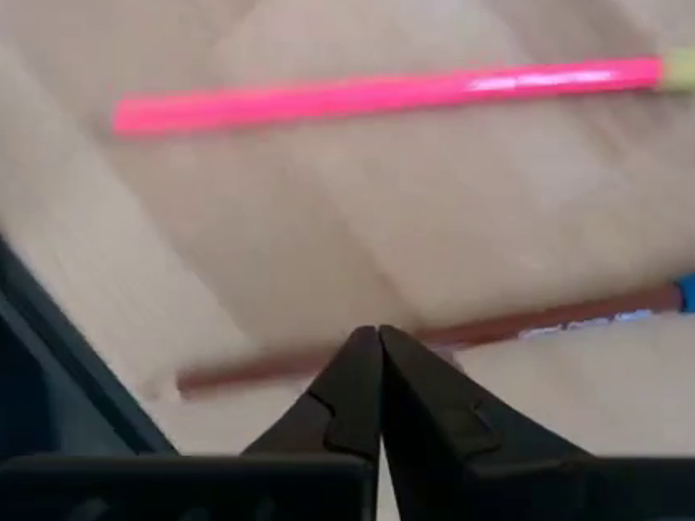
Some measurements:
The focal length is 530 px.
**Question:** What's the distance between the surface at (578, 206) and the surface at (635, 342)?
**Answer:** roughly 4.2 centimetres

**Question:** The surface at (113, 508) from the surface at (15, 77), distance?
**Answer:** Roughly 17.2 centimetres in a straight line.

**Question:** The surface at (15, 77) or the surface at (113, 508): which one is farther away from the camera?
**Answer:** That would be the surface at (15, 77).

